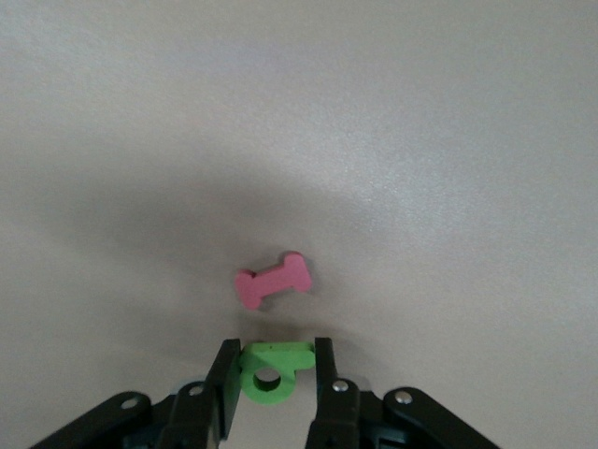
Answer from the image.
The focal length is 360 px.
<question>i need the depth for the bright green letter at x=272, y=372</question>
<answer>The depth is 16.7 cm.</answer>
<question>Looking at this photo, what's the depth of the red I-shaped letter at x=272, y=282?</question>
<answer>15.4 cm or so.</answer>
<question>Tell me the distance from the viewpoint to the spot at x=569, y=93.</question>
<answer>Approximately 15.5 cm.</answer>
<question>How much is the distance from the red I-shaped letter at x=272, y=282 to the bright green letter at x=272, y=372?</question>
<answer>~4.6 cm</answer>
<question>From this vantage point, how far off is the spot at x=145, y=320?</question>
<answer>Estimated at 16.1 cm.</answer>
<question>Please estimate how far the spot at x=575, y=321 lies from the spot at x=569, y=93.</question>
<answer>I'd say 10.2 cm.</answer>
